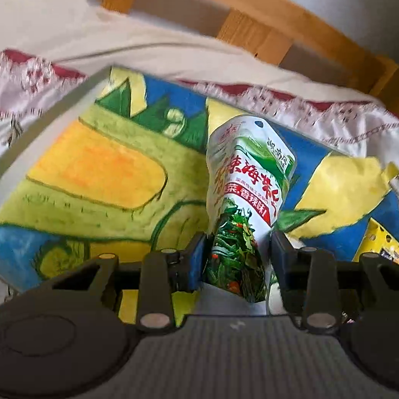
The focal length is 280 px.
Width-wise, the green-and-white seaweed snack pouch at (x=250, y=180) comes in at 4 centimetres.
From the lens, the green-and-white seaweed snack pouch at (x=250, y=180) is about 17 centimetres away.
